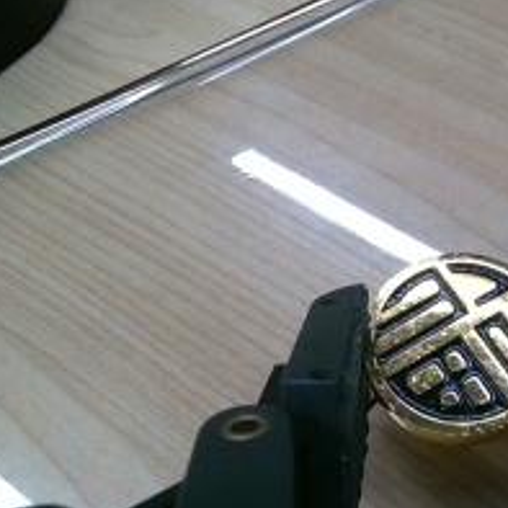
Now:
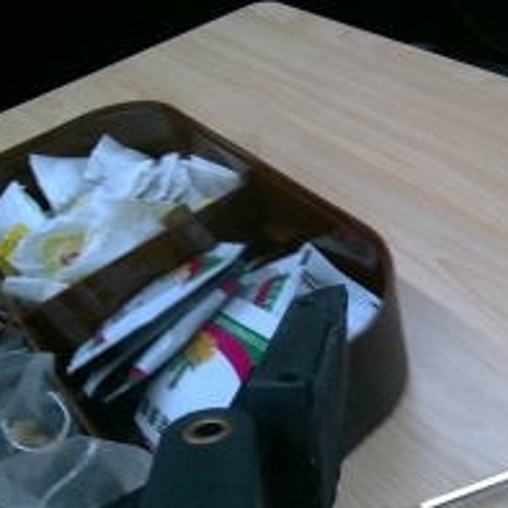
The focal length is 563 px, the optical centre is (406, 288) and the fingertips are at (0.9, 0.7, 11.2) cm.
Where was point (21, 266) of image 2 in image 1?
out of view
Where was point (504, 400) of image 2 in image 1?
[194, 5]
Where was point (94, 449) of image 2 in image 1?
out of view
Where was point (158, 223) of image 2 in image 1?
out of view
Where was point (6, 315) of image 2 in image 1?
out of view
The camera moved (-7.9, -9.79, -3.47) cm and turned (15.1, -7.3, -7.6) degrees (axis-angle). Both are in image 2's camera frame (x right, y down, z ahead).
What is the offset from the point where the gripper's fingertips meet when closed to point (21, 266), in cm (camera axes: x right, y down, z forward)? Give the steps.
Same point in image 1: out of view, so can't triangulate
Depth ≈ 26.6 cm
Right of the camera ≈ -18.4 cm
Down from the camera ≈ -1.0 cm
From the fingertips = (right, down, depth) − fingertips = (-18.4, -1.0, 26.6) − (0.9, 0.7, 11.2) = (-19.3, -1.7, 15.4) cm
Between the fingers? no
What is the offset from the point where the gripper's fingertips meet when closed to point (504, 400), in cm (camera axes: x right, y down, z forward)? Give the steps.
Same point in image 1: (194, 5)
Lens distortion: small
Corrected for the turn = (194, 5) rotated by (-15.1, 7.3, 7.6) degrees = (313, 161)
Shift in y = 161 − 400 = -239 px
Pixels from centre = 161 − 288 = -127 px
Depth = (focal length × move down − pixels from centre × move ahead) / shift = (563 × (-9.79) − (-127) × (-3.47)) / (-239) = (-5511.77 − 440.69) / (-239) = -5952.46 / (-239) = 24.9 cm
Right of the camera = (x − centre x) × depth / focal length = (504 − 406) × 24.9 / 563 = 4.3 cm
Down from the camera = (y − centre y) × depth / focal length = (400 − 288) × 24.9 / 563 = 5.0 cm
From the fingertips = (right, down, depth) − fingertips = (4.3, 5.0, 24.9) − (0.9, 0.7, 11.2) = (3.4, 4.3, 13.7) cm
Between the fingers? no
